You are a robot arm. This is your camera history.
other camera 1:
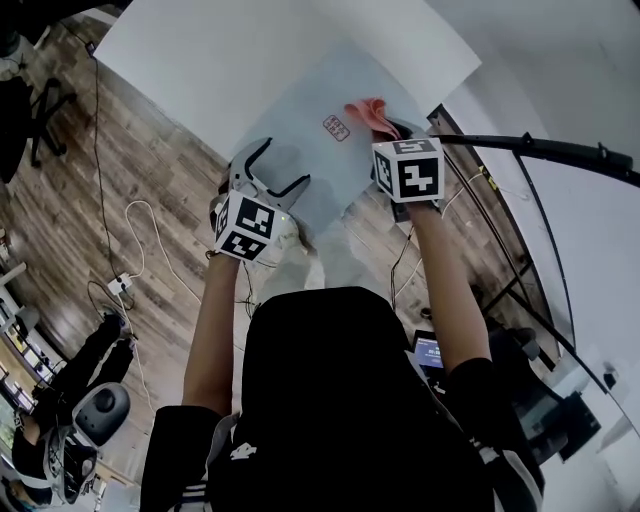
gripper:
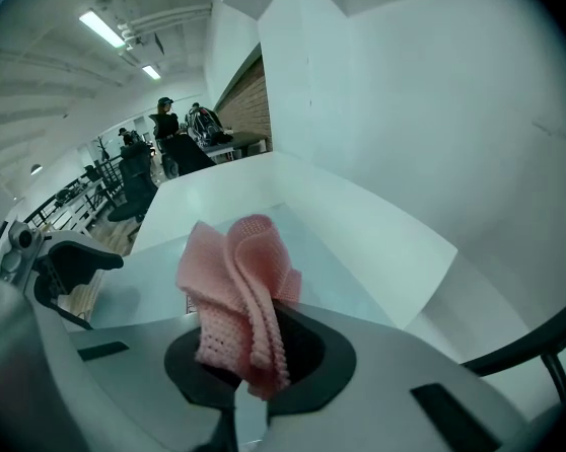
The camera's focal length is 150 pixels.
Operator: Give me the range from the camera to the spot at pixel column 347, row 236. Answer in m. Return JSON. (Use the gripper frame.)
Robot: {"result_m": 0.258}
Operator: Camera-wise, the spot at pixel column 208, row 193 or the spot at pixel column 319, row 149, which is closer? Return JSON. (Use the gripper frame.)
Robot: {"result": "spot at pixel column 208, row 193"}
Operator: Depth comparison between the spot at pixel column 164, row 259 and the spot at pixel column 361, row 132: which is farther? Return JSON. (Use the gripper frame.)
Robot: {"result": "spot at pixel column 361, row 132"}
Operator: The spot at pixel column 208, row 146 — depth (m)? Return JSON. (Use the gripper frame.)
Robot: {"result_m": 1.304}
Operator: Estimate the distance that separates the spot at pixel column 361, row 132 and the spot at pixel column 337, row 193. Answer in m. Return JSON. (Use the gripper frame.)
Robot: {"result_m": 0.172}
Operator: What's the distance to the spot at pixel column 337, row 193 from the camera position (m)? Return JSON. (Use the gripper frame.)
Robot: {"result_m": 0.377}
